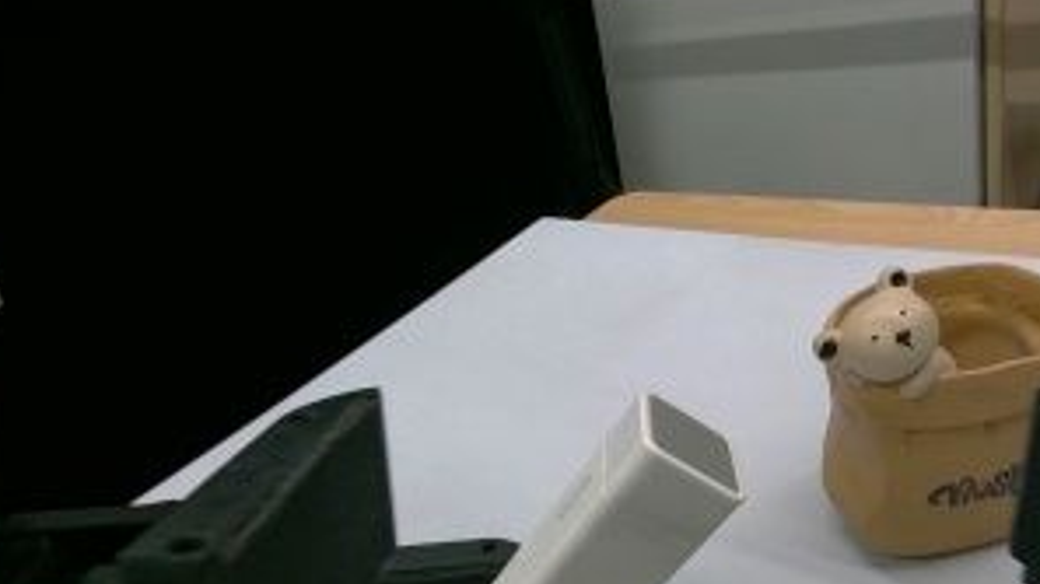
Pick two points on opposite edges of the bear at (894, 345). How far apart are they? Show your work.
Real span ≈ 2.9 cm
Opposite edges: (856, 384), (931, 309)
Span in pixels = √((931 − 856)² + (384 − 309)²) = 106 px
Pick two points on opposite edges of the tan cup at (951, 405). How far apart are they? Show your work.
Real span ≈ 9.9 cm
Opposite edges: (945, 550), (957, 267)
Span in pixels = √((957 − 945)² + (550 − 267)²) = 283 px
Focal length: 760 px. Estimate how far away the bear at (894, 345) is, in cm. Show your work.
Distance = focal length × real span ÷ span in pixels = 760 × 2.9 ÷ 106 = 20.8 cm
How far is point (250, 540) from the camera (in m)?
0.062
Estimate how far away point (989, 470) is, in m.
0.237
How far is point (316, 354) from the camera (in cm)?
128.6
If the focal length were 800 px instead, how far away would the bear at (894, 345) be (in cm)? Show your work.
Distance = focal length × real span ÷ span in pixels = 800 × 2.9 ÷ 106 = 21.9 cm
